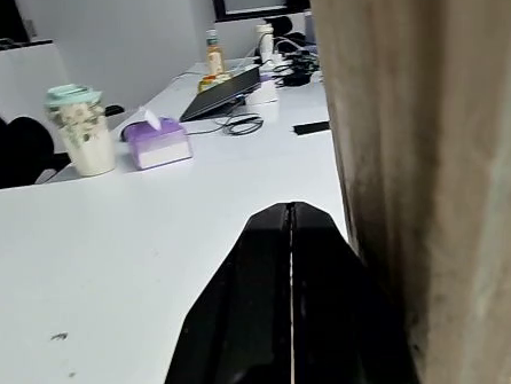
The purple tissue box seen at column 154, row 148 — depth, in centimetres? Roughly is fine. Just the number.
63
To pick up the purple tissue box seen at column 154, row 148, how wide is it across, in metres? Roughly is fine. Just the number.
0.07
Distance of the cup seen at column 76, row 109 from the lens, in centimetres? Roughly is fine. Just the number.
57
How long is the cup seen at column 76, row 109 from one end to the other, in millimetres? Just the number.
156
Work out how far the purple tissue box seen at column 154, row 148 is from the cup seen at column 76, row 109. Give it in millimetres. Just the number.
133
